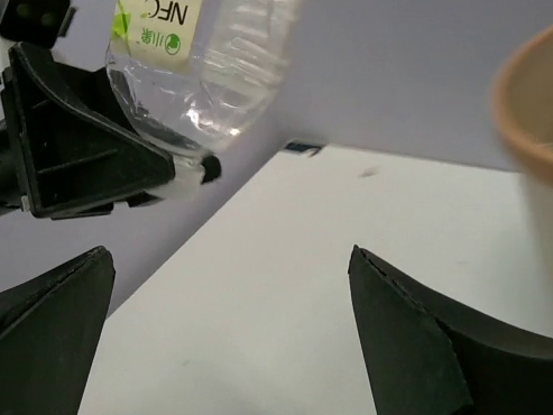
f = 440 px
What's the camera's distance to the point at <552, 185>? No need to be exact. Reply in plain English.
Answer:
Looks like 30 centimeters.
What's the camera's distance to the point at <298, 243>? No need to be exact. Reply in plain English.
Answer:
Looks like 72 centimeters.
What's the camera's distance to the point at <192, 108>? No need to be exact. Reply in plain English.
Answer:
Looks like 23 centimeters.
